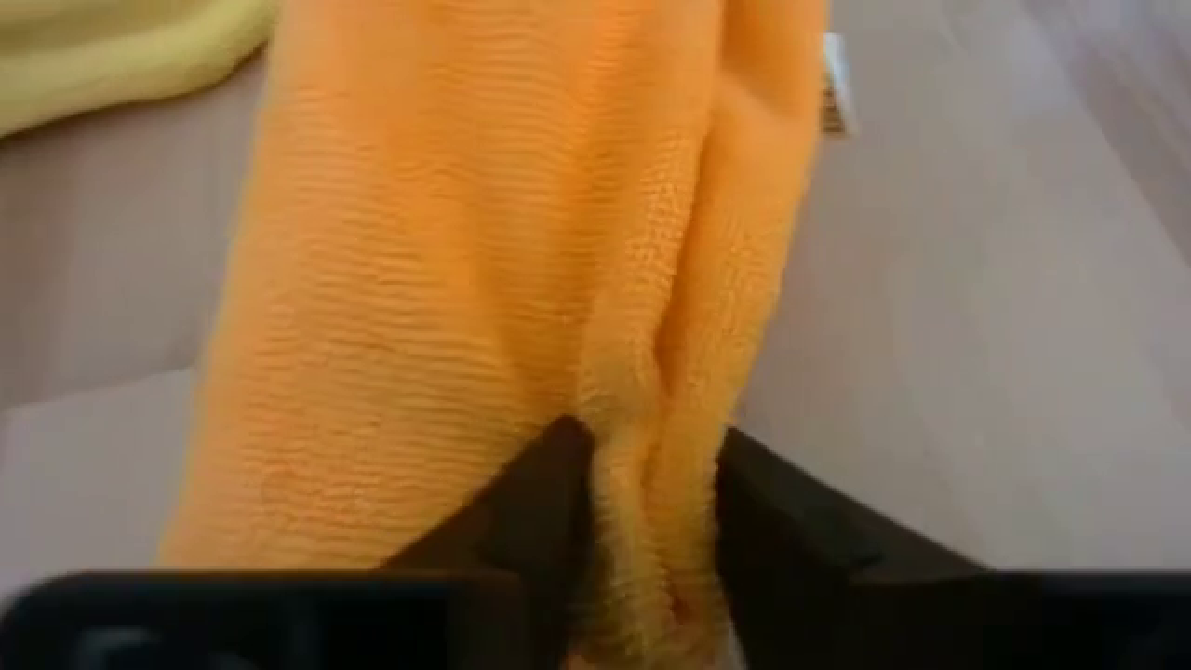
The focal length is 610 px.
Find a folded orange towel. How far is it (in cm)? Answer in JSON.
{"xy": [650, 402], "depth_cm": 9.8}
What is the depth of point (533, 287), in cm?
11.4
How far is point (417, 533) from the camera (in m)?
0.102
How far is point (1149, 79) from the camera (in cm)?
13.2
